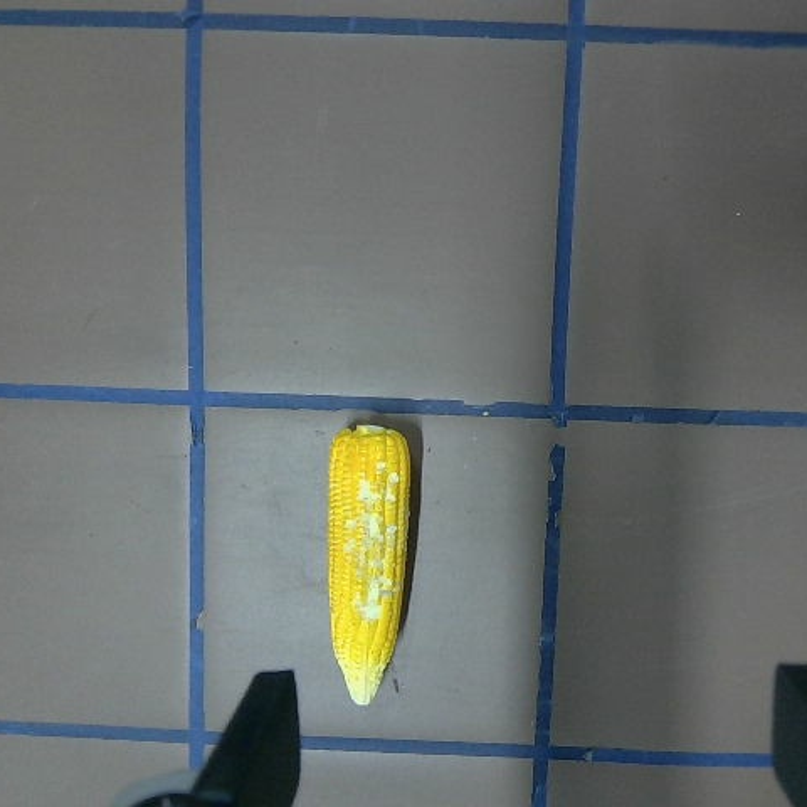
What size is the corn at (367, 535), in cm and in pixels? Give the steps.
Real span ~ 18.2 cm
Edge pixels: (361, 703), (371, 426)
Apparent span = sqrt((371 - 361)**2 + (703 - 426)**2) = 277 px
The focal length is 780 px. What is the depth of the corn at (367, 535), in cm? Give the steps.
Distance = focal length * real span / apparent span = 780 * 18.2 / 277 = 51.2 cm
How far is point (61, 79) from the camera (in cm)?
49.2
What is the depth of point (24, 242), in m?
0.51
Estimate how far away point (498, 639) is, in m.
0.53
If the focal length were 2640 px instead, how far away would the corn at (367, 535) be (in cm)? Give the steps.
Distance = focal length * real span / apparent span = 2640 * 18.2 / 277 = 173.5 cm
